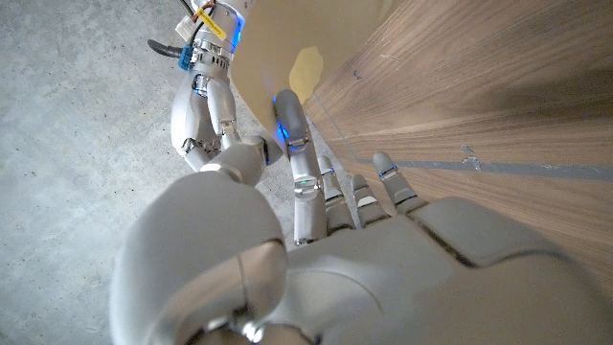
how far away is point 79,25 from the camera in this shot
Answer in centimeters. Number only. 74.2
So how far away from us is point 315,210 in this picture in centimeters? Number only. 11.6
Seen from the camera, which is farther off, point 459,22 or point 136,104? point 136,104
